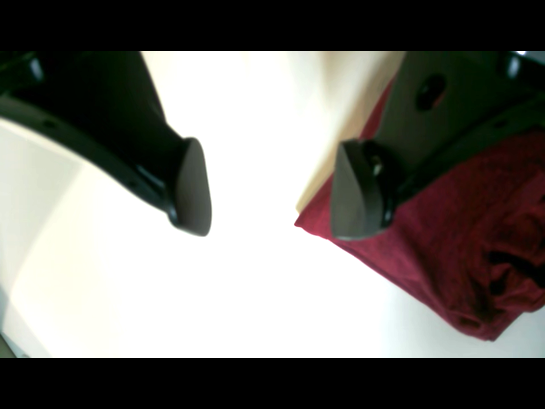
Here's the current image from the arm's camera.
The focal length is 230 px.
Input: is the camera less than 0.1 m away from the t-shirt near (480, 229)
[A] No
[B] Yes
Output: [A] No
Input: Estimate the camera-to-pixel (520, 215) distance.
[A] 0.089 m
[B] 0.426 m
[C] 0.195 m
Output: [C] 0.195 m
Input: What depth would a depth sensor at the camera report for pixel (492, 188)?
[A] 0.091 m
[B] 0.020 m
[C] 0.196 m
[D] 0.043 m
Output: [C] 0.196 m
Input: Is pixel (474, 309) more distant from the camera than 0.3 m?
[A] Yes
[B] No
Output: [B] No
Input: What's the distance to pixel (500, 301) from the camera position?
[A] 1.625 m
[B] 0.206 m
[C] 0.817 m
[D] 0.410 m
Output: [B] 0.206 m
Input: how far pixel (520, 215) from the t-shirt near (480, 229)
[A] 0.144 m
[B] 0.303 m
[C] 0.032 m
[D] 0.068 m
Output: [C] 0.032 m
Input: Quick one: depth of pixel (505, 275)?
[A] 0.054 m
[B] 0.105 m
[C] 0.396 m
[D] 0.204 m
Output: [D] 0.204 m
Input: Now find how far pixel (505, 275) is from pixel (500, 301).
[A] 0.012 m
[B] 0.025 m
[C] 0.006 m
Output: [B] 0.025 m
